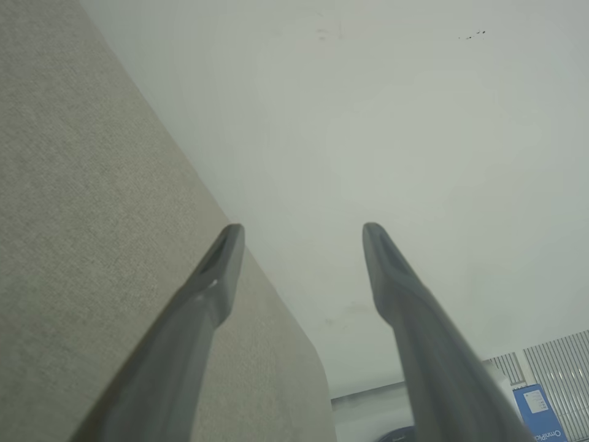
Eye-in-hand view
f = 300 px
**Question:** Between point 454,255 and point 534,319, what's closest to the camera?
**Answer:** point 454,255

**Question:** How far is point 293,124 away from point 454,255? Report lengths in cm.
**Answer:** 58.0 cm

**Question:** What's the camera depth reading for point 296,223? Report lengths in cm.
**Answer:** 70.7 cm

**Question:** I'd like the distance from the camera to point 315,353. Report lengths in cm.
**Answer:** 70.1 cm

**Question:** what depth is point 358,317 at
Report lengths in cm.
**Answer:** 93.8 cm

